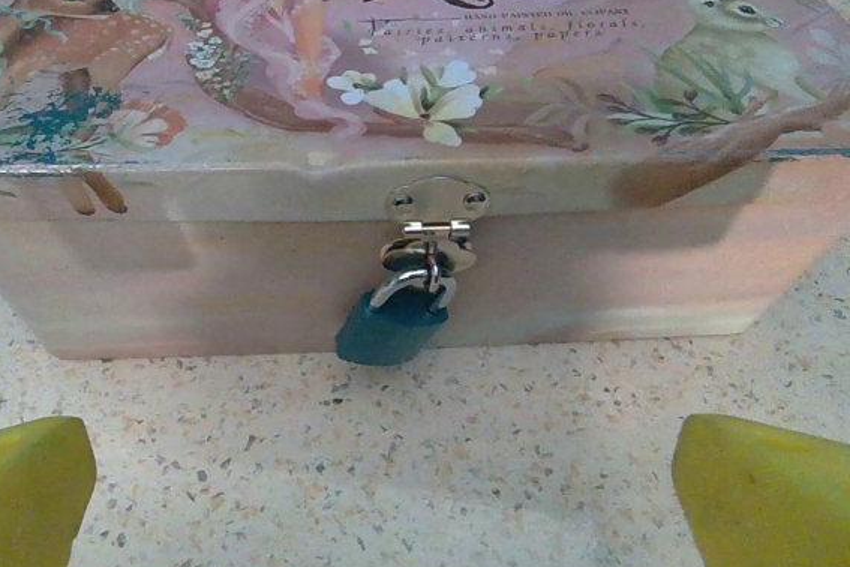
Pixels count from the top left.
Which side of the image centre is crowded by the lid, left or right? left
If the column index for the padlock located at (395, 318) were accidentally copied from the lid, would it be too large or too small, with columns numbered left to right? too small
